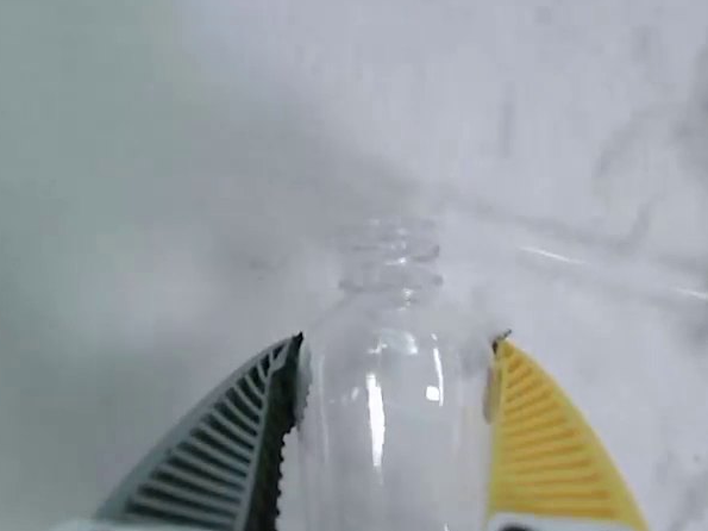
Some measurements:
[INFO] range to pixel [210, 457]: 4 in.
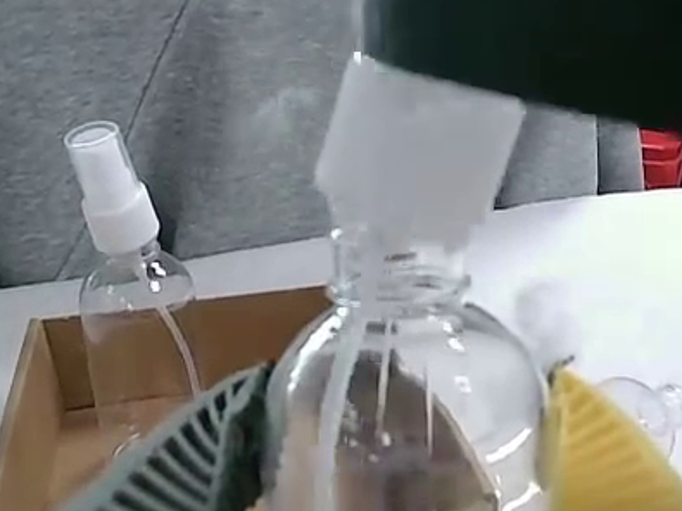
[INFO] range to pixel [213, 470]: 4 in.
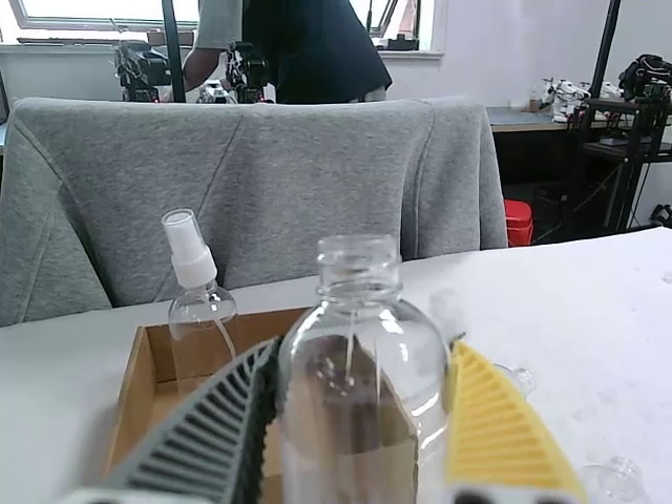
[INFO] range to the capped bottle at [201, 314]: 12 in.
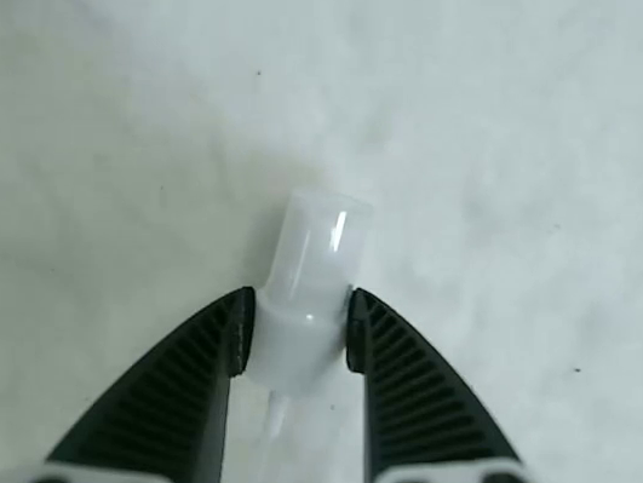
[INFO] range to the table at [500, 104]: 5 in.
